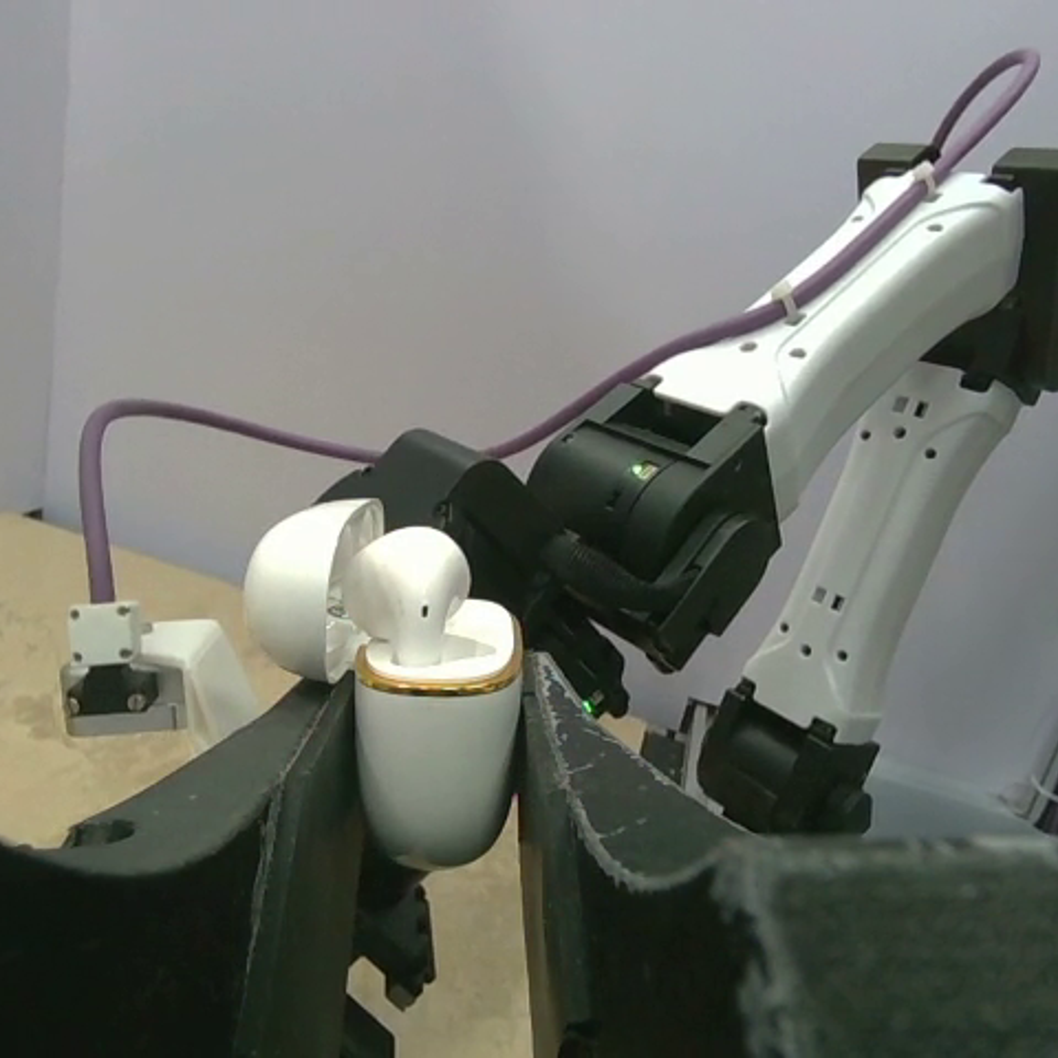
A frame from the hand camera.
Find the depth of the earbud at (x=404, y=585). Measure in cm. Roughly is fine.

About 11 cm.

